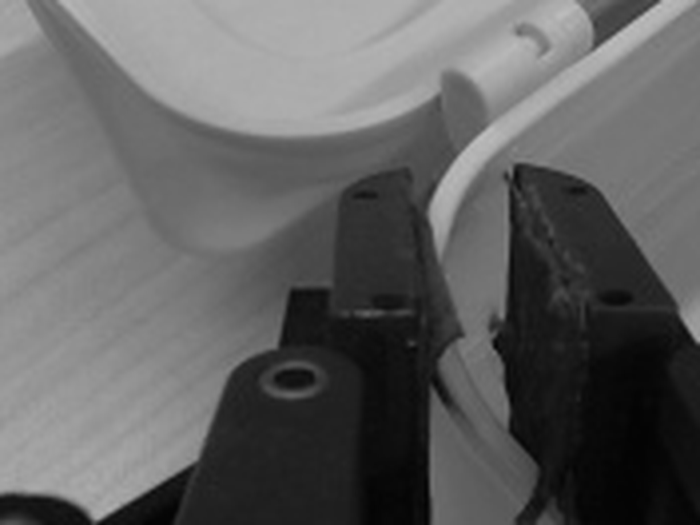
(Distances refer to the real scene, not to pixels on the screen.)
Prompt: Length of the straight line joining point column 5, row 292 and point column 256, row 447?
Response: 17.6 cm.

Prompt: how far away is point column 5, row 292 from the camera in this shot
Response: 22.2 cm.

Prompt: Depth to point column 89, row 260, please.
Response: 22.7 cm.

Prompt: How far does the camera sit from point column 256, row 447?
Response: 6.5 cm.

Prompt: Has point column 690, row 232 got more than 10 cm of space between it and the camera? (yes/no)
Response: Yes.

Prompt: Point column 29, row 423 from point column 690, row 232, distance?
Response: 18.0 cm.

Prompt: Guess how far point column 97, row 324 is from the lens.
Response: 22.1 cm.

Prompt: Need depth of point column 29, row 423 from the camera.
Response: 21.0 cm.

